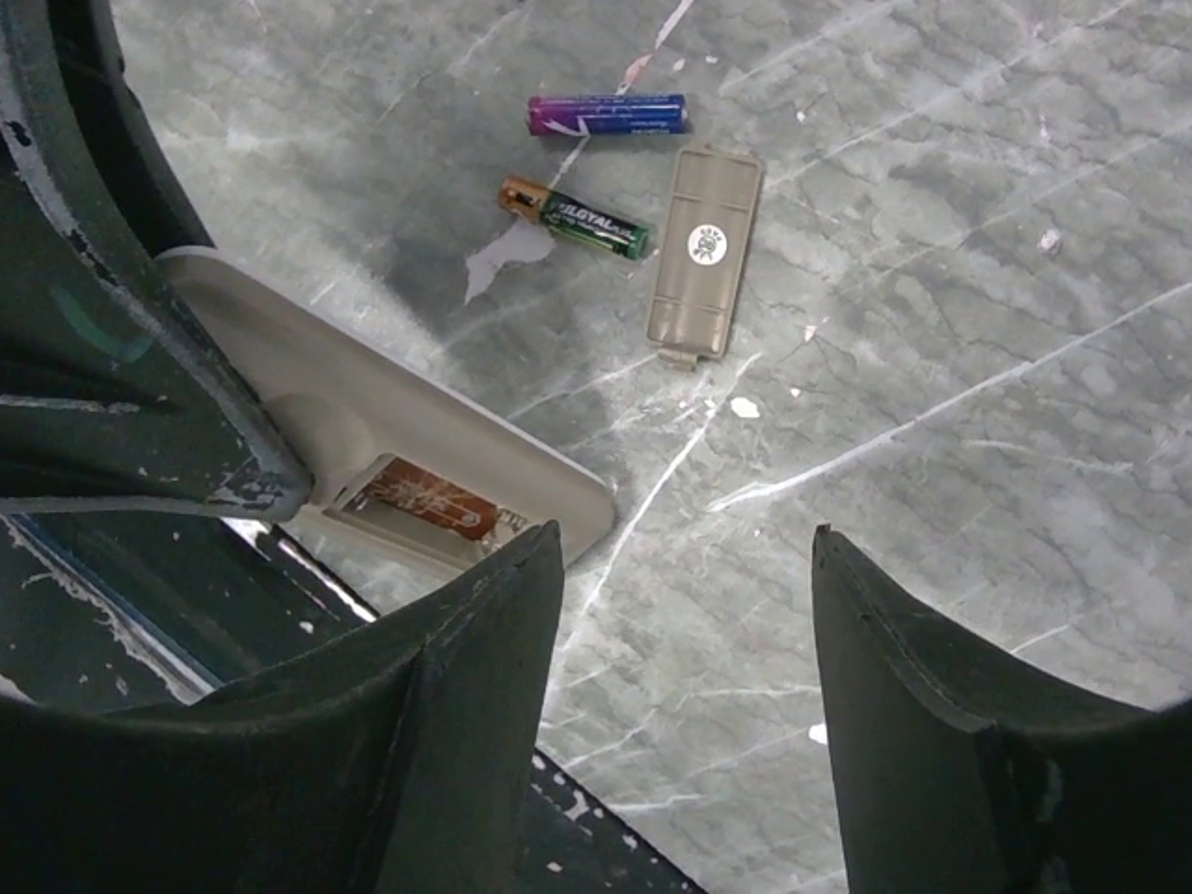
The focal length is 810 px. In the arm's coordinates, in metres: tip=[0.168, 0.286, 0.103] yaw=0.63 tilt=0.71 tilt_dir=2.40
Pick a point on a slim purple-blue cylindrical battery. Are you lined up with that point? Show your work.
Slim purple-blue cylindrical battery: at (609, 116)
Going straight down, the gripper lands at: (747, 451)
Gap right in the image: about -0.036 m
Gap up in the image: about 0.093 m
Image right, in the arm's axes = (cos(yaw), sin(yaw)) = (cos(0.63), sin(0.63)) = (0.808, 0.589)
Image up, in the arm's axes = (-sin(yaw), cos(yaw)) = (-0.589, 0.808)
Move = gap right * image right + gap up * image up = -0.036 * (0.808, 0.589) + 0.093 * (-0.589, 0.808) = (-0.084, 0.054) m
Target = tip + move = (0.168, 0.286) + (-0.084, 0.054) = (0.084, 0.340) m
Length of the move = sqrt((-0.084)^2 + 0.054^2) = 0.100 m
Lined up (within 0.02 m)? 0.100 >= 0.02, so no
